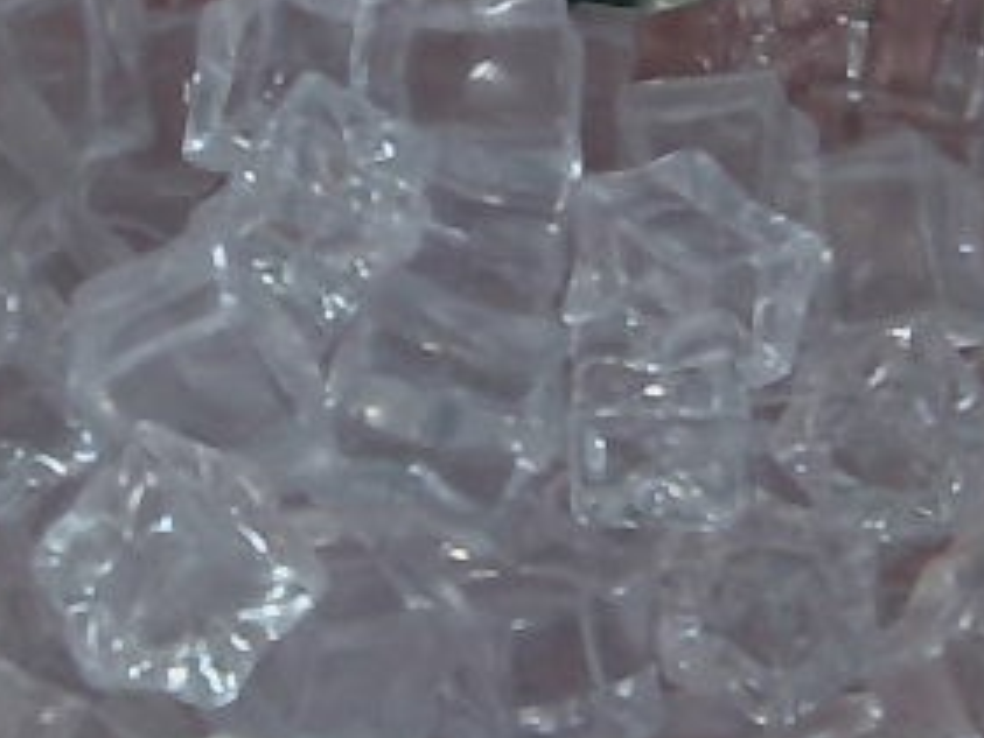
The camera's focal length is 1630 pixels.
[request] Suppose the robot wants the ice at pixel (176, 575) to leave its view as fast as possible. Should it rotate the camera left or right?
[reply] Right
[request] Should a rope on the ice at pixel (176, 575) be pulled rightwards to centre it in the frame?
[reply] Yes
